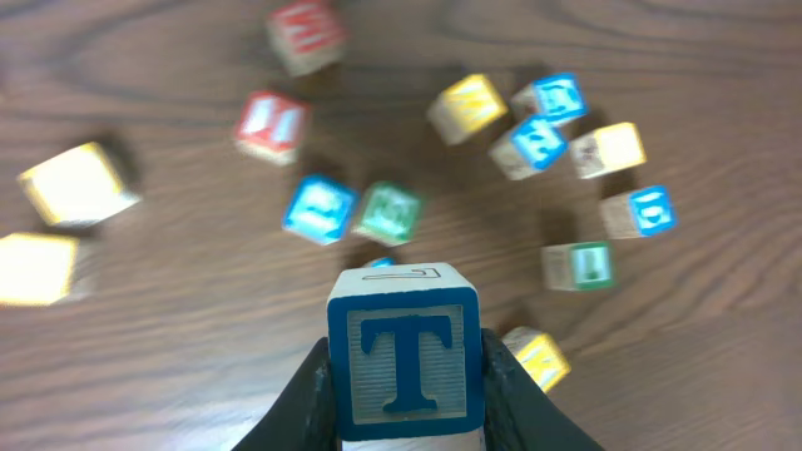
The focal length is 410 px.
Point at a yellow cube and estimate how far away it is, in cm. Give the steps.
Position in the image: (608, 149)
Opposite edges: (600, 128), (612, 170)
Size in pixels = √((612 - 600)² + (170 - 128)²) = 44 px
True size ≈ 3.0 cm
Depth = focal length × true size / size in pixels = 410 × 3.0 / 44 = 28.0 cm
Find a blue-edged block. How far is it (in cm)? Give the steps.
Position in the image: (402, 308)
Opposite edges: (331, 356), (480, 345)
Size in pixels = √((480 - 331)² + (356 - 345)²) = 149 px
True size ≈ 3.0 cm
Depth = focal length × true size / size in pixels = 410 × 3.0 / 149 = 8.3 cm
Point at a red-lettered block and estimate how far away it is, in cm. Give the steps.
Position in the image: (273, 123)
Opposite edges: (242, 116), (302, 138)
Size in pixels = √((302 - 242)² + (138 - 116)²) = 64 px
True size ≈ 3.5 cm
Depth = focal length × true size / size in pixels = 410 × 3.5 / 64 = 22.4 cm
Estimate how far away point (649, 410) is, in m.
0.300
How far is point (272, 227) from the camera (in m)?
0.253
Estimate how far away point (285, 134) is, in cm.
23.0
